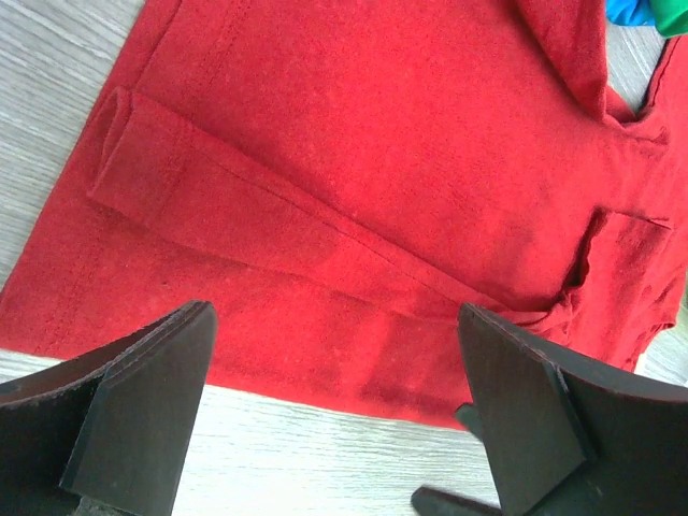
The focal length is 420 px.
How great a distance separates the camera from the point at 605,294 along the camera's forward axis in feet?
1.348

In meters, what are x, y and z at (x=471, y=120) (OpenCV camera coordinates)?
(0.079, -0.088, 0.264)

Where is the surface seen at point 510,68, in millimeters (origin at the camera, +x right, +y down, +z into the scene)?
(106, -124, 270)

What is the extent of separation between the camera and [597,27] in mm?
230

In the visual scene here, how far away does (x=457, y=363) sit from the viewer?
31.9 cm

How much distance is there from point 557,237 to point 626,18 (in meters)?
0.158

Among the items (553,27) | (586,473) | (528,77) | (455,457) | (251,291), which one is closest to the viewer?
(586,473)

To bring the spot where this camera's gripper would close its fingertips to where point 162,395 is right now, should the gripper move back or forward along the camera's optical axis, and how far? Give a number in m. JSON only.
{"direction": "back", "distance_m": 0.044}

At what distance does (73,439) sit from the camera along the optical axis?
71 mm

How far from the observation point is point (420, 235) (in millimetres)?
266

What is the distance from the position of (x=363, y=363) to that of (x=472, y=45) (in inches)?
8.06

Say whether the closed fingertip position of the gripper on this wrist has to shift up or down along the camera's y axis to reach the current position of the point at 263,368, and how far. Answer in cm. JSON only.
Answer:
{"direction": "down", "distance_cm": 4.0}

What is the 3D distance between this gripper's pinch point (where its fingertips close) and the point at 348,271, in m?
0.093

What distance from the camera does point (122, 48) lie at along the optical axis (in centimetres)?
16.0

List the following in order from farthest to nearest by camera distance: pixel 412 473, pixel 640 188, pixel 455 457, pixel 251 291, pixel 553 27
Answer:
pixel 640 188 > pixel 455 457 > pixel 412 473 > pixel 553 27 > pixel 251 291

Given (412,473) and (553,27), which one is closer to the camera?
(553,27)

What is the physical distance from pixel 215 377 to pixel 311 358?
55mm

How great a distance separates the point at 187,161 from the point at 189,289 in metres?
0.059

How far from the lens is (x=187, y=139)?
0.176 metres

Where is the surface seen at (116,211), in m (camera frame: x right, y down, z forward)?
(-0.094, -0.020, 0.172)

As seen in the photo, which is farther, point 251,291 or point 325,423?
point 325,423

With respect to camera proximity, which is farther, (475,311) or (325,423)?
(325,423)

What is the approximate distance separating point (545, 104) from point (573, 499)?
286 mm

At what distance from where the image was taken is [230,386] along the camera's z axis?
8.75 inches

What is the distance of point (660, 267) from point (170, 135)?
1.746 feet

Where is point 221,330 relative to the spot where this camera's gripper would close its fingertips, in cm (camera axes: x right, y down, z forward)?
(-5.8, 1.7, 6.1)

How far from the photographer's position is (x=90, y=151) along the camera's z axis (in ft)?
0.530
